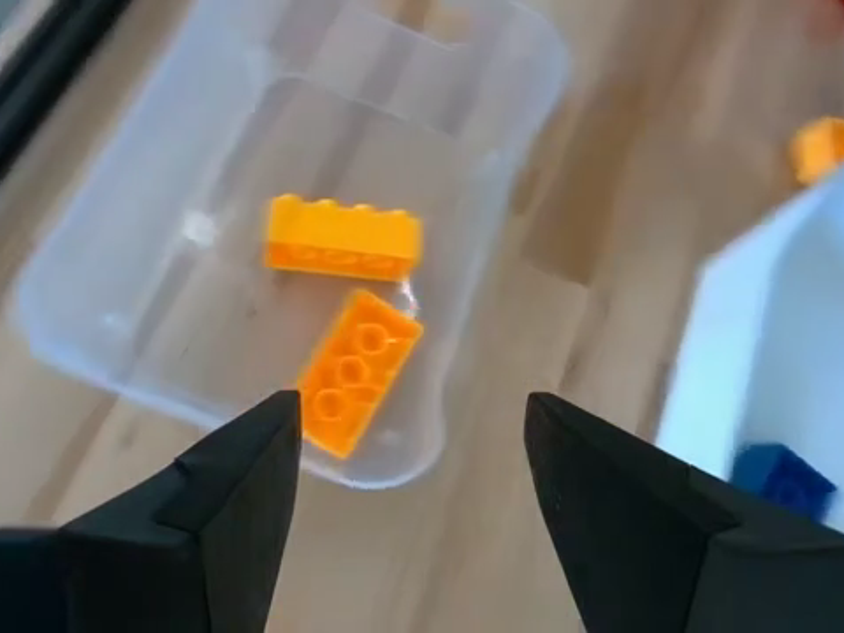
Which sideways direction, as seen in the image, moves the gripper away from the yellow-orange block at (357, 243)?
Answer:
right
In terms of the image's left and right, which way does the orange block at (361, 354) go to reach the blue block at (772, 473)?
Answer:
right
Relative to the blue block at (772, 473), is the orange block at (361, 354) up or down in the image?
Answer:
up
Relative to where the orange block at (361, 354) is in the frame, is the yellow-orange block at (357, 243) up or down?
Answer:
up
